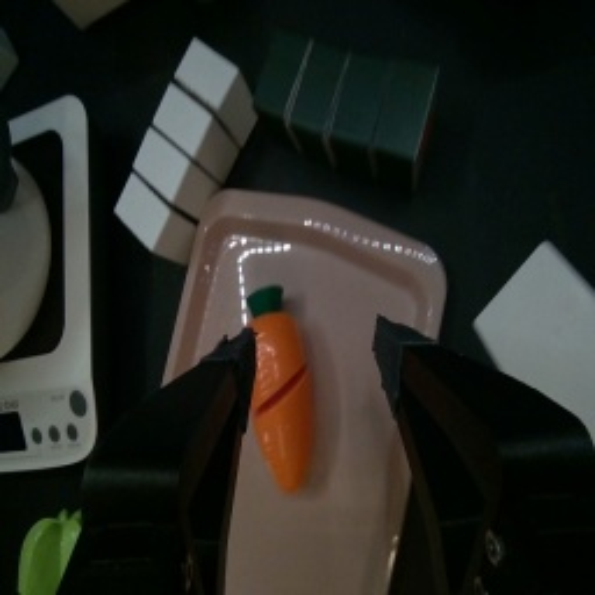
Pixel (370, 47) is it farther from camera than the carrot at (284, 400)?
yes
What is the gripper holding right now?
Nothing, its jaws are open
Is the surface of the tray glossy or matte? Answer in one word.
Glossy
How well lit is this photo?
The photo is dimly lit, with a very dark background.
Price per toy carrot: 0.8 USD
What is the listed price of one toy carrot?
One toy carrot is listed at 0.8 USD.
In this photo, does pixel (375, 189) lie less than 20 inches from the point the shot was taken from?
yes
